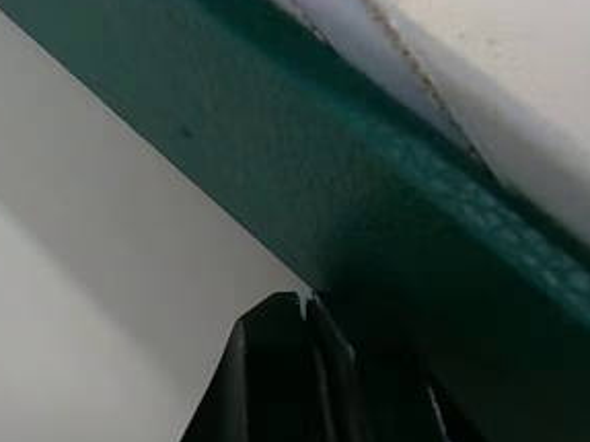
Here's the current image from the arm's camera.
Operator: Work out how far the point at column 323, row 313 is from the camera's viewpoint. In centimetres, please. Tell me briefly.
Robot: Close to 7.9 cm.
Operator: In this picture, how far from the camera is the point at column 297, row 196? In centimetres, please. Tell me briefly.
Robot: 8.1 cm.
Operator: Check if the point at column 262, row 262 is closer to camera than the point at column 321, row 428. Answer yes or no.
Robot: No
Operator: Give the depth of the point at column 336, row 132 relative to the camera. In centimetres, please. Tell me briefly.
Robot: Somewhere near 6.1 cm.
Operator: The point at column 255, row 362 further away than the point at column 29, row 173? Answer yes or no.
Robot: No
